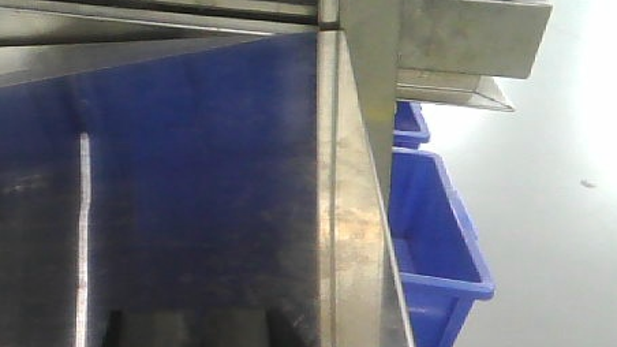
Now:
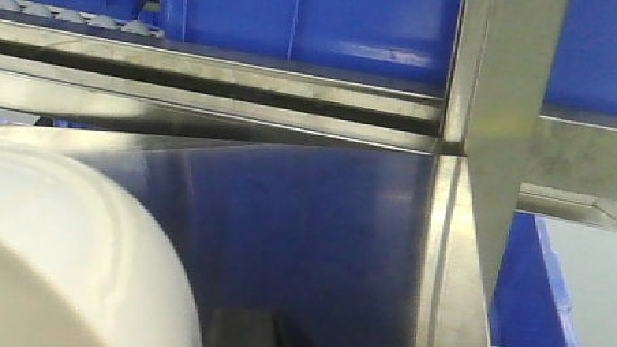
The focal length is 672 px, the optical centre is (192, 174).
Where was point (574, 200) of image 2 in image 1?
[454, 88]
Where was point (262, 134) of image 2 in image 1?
[150, 34]
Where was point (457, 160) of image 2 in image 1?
[336, 33]
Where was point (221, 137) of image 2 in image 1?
[106, 44]
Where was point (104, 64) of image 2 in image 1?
out of view
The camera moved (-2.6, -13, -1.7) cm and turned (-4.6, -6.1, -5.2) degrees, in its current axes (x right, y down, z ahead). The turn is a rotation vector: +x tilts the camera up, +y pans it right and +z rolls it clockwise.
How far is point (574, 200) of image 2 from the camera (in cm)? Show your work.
Match in image 1: (454, 88)
Lens distortion: small
Corrected for the turn = (454, 88) rotated by (4.6, 6.1, 5.2) degrees = (554, 56)
Shift in y = 56 - 200 = -144 px
Pixels from centre = 56 - 174 = -118 px
Depth = (focal length * move down - pixels from centre * move ahead) / shift = (672 * (-13) - (-118) * (-1.7)) / (-144) = (-8736 - 200.6) / (-144) = -8936.6 / (-144) = 62.1 cm
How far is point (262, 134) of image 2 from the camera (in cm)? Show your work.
Match in image 1: (150, 34)
Lens distortion: small
Corrected for the turn = (150, 34) rotated by (4.6, 6.1, 5.2) degrees = (237, -23)
Shift in y = -23 - 134 = -157 px
Pixels from centre = -23 - 174 = -197 px
Depth = (focal length * move down - pixels from centre * move ahead) / shift = (672 * (-13) - (-197) * (-1.7)) / (-157) = (-8736 - 334.9) / (-157) = -9070.9 / (-157) = 57.8 cm
